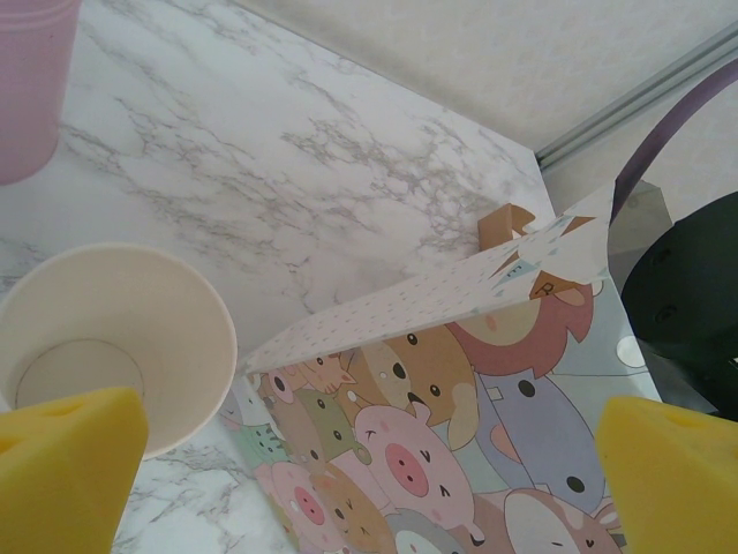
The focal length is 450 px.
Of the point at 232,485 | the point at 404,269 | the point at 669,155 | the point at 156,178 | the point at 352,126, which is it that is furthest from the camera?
the point at 669,155

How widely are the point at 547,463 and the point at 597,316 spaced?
0.178ft

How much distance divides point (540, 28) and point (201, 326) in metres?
0.638

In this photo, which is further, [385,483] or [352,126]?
[352,126]

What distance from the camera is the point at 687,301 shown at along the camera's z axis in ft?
0.399

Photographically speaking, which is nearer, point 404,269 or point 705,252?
point 705,252

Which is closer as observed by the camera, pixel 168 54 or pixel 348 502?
pixel 348 502

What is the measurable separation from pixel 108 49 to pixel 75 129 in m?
0.095

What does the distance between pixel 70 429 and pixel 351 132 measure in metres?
0.511

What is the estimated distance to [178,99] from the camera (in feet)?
1.341

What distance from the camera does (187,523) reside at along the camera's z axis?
287 mm

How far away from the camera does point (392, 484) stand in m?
0.201

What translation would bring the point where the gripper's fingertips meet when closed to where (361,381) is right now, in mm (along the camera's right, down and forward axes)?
(-3, 14, 92)

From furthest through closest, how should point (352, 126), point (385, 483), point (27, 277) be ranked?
point (352, 126) > point (385, 483) > point (27, 277)

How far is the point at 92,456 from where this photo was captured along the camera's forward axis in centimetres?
7.9

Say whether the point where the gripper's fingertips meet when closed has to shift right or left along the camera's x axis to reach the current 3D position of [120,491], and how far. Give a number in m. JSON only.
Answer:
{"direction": "left", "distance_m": 0.050}

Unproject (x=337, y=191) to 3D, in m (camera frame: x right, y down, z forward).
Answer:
(-0.033, -0.091, 0.491)

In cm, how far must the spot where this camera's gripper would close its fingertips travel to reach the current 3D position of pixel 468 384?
6.1

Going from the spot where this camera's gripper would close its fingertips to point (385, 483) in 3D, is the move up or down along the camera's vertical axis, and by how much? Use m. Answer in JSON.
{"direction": "down", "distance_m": 0.065}

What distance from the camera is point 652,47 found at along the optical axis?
2.266 ft

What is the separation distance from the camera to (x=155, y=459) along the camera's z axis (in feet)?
0.951

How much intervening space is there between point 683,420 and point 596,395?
0.037 metres

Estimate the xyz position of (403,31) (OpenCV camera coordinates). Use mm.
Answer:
(48, -325, 600)

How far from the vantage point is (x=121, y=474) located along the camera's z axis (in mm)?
88

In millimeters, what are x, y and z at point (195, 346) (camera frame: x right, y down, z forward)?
(-85, 35, 222)

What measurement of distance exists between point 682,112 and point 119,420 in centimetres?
19.8

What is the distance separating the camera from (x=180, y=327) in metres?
0.226
